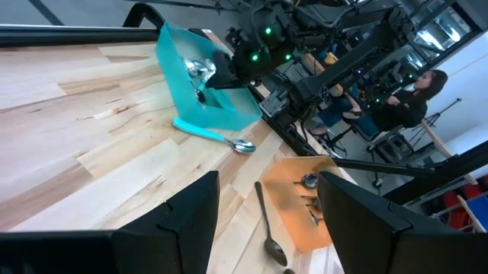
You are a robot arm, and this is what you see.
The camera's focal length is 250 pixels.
Measured sideways from the fingers, the position of the teal-and-white handle is 128 mm left.
From the fingertips, the distance to the spoon @ <242, 147> comes to 431 mm.
The along-axis distance from the fingertips to the teal-and-white handle works out to 344 mm.
